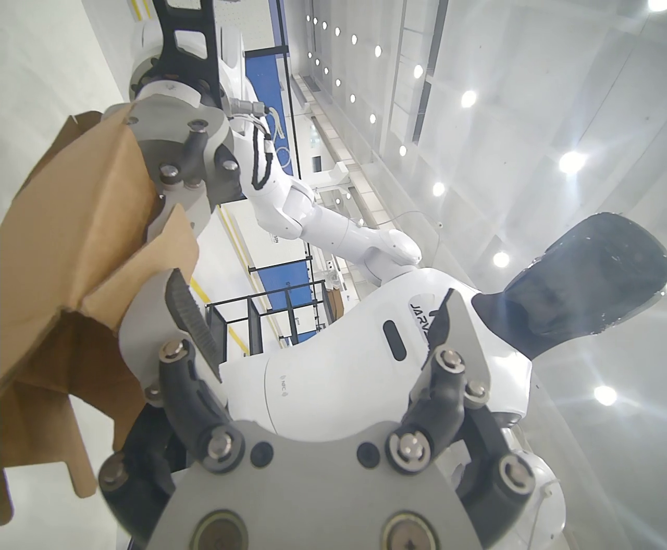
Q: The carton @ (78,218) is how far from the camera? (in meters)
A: 0.072
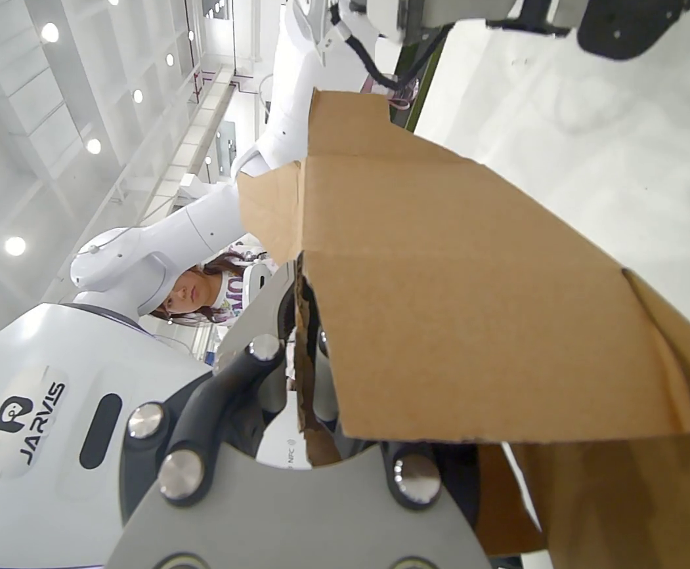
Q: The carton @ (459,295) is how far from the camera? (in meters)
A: 0.068
